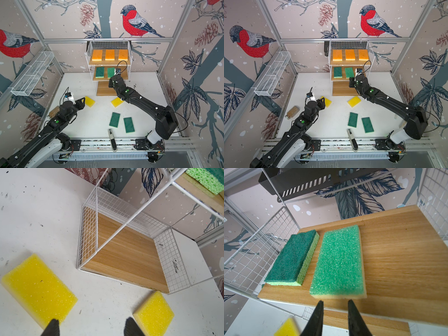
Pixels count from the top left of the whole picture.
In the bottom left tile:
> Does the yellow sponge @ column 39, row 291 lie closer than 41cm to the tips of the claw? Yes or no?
Yes
